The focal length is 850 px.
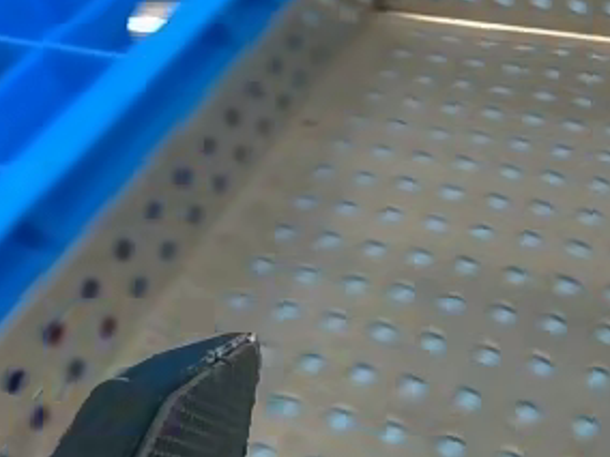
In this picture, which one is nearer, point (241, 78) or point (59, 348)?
point (59, 348)

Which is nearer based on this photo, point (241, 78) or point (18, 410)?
point (18, 410)

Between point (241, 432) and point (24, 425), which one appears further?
point (24, 425)

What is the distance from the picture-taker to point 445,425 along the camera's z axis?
219 millimetres

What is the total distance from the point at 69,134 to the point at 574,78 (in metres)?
0.18

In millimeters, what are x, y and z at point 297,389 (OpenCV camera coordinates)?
(-1, 44, 237)

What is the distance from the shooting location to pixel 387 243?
10.66 inches

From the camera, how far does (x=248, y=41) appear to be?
0.33 meters

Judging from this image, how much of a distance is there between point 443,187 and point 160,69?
9.7 centimetres

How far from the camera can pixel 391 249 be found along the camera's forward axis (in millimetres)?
269

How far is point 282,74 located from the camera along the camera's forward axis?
1.073 ft

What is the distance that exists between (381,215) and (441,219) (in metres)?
0.02

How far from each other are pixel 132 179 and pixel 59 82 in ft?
0.27

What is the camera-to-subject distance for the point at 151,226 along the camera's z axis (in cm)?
26.9

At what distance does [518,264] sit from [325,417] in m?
0.08

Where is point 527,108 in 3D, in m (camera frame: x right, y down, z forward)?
(0.083, -0.045, 0.310)

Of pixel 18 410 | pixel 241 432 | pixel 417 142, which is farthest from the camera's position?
pixel 417 142

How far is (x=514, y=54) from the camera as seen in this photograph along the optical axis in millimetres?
336

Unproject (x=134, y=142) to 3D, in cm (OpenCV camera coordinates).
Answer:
(-5.0, -2.6, 27.3)

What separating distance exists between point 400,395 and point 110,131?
112 millimetres

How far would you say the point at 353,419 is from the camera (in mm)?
226

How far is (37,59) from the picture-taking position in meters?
0.32

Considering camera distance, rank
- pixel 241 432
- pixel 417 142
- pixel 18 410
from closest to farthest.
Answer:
pixel 241 432, pixel 18 410, pixel 417 142
